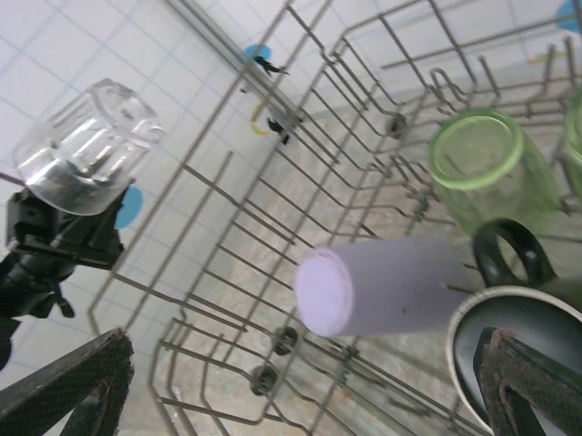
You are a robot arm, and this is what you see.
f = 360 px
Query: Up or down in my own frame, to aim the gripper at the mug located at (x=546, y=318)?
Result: down
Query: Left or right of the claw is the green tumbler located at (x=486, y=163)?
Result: right
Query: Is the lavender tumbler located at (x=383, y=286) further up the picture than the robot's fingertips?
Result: Yes
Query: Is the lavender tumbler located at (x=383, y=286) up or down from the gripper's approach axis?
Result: down
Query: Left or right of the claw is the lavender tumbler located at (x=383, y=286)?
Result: right
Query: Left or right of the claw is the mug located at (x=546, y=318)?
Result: right
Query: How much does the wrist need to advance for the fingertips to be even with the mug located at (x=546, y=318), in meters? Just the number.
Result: 0.060
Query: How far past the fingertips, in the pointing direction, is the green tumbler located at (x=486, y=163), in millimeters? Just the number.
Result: 163
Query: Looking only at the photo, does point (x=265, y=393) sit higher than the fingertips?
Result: No
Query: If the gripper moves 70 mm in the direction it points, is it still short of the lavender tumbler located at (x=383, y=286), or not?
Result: Yes
